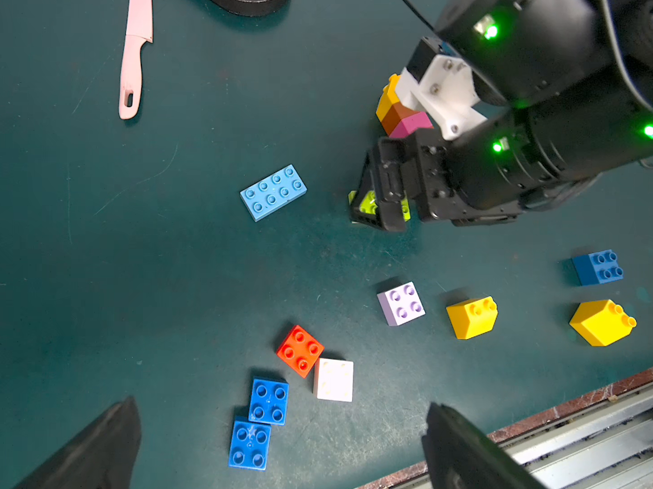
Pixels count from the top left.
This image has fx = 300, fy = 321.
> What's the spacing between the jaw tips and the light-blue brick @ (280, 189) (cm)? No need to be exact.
24 centimeters
